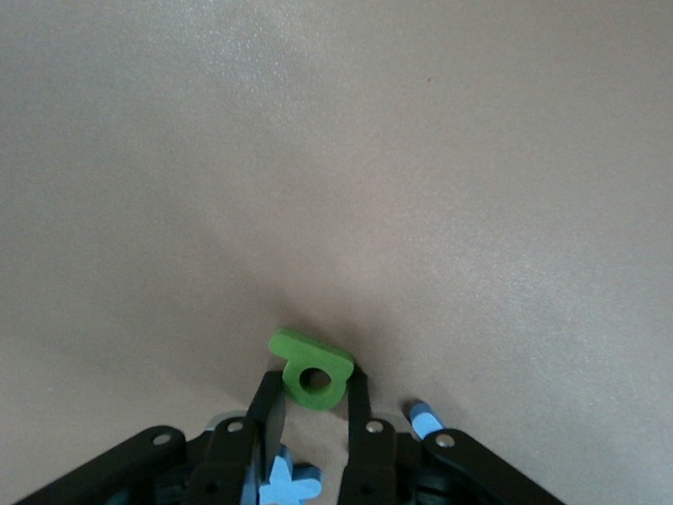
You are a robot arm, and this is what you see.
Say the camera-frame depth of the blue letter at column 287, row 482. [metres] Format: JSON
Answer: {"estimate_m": 0.157}
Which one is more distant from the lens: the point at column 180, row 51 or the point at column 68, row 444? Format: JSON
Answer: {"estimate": "point at column 68, row 444"}
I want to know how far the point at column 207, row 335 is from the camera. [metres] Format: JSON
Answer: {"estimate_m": 0.152}
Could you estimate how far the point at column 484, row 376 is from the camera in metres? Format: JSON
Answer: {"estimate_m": 0.153}
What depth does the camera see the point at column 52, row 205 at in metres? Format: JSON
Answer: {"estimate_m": 0.146}
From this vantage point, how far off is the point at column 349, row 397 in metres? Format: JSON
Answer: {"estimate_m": 0.141}
